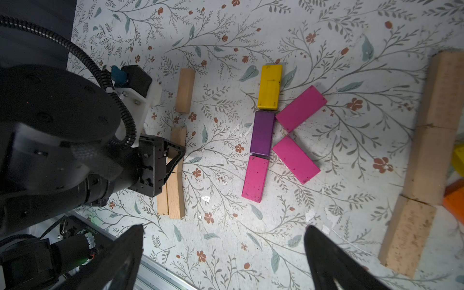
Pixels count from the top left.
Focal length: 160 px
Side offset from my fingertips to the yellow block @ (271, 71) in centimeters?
6.6 centimetres to the right, roughly.
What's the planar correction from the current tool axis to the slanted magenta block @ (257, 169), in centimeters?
You'd move 4.6 centimetres to the right and 5.3 centimetres down.
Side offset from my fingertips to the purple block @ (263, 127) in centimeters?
5.5 centimetres to the right, roughly.
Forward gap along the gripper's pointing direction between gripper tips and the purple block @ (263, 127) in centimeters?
Approximately 16.1 centimetres.
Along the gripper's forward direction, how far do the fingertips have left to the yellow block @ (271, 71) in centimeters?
Roughly 19.4 centimetres.
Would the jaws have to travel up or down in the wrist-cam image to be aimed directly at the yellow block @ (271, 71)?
Up from the camera's view.
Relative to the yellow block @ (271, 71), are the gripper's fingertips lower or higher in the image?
The gripper's fingertips are lower in the image.
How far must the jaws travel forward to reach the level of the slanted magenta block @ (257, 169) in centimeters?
Roughly 13.5 centimetres ahead of the tips.
